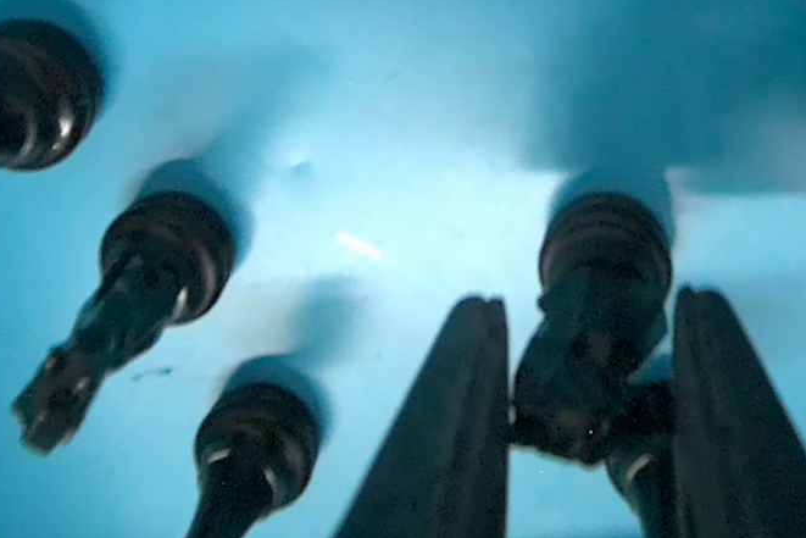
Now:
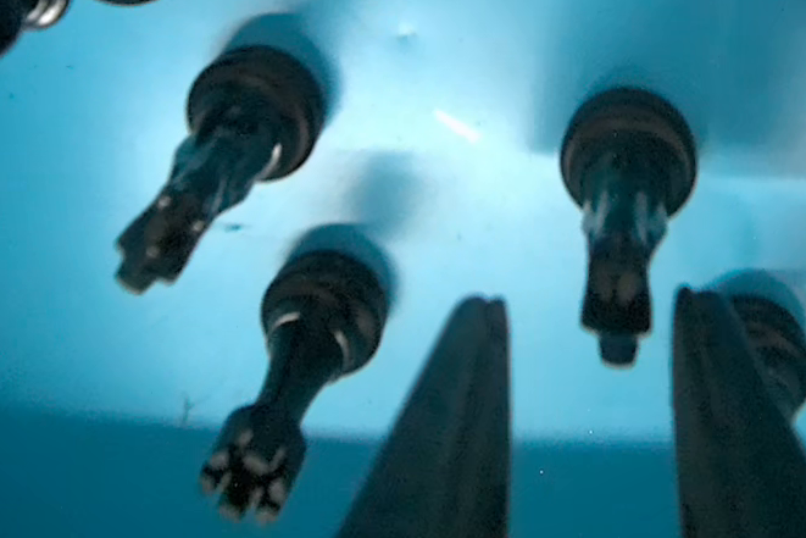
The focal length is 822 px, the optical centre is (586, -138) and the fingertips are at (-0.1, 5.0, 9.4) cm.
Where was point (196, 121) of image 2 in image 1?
[105, 273]
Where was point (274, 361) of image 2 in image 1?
[203, 503]
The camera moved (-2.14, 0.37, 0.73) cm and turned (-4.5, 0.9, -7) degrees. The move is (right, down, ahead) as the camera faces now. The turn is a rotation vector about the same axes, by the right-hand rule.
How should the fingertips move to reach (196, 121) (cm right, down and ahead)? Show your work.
Same point in image 1: (105, 273)
Lens distortion: small
Without the rotation = (105, 273) rotated by (4.5, -0.9, 7) degrees = (62, 139)
Parallax in x = 62 - 196 = -134 px
Pixels from centre = 62 - 586 = -524 px
Depth = (focal length * move right - pixels from centre * move ahead) / parallax = (822 * (-2.14) - (-524) * 0.73) / (-134) = (-1759.08 - (-382.52)) / (-134) = -1376.56 / (-134) = 10.3 cm
Right of the camera: about -4.9 cm
Down from the camera: about 3.0 cm
Offset = (right, down, depth) - fingertips = (-4.9, 3.0, 10.3) - (-0.1, 5.0, 9.4) = (-4.8, -2.0, 0.9) cm
Would closing now pinch that exact spot? no
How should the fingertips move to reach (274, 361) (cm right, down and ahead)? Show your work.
Same point in image 1: (203, 503)
Lens distortion: small
Without the rotation = (203, 503) rotated by (4.5, -0.9, 7) degrees = (140, 361)
Parallax in x = 140 - 274 = -134 px
Pixels from centre = 140 - 586 = -446 px
Depth = (focal length * move right - pixels from centre * move ahead) / parallax = (822 * (-2.14) - (-446) * 0.73) / (-134) = (-1759.08 - (-325.58)) / (-134) = -1433.5 / (-134) = 10.7 cm
Right of the camera: about -4.1 cm
Down from the camera: about 6.1 cm
Offset = (right, down, depth) - fingertips = (-4.1, 6.1, 10.7) - (-0.1, 5.0, 9.4) = (-4.0, 1.1, 1.3) cm
Would closing now pinch that exact spot? maybe
